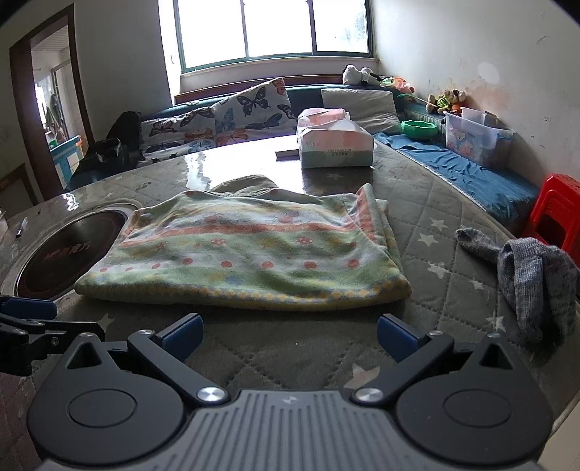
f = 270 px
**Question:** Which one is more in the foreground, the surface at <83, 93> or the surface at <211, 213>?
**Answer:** the surface at <211, 213>

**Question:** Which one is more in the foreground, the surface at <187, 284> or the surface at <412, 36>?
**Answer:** the surface at <187, 284>

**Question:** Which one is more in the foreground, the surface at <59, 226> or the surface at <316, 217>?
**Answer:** the surface at <316, 217>

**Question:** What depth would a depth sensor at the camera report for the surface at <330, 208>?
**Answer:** roughly 11.6 inches

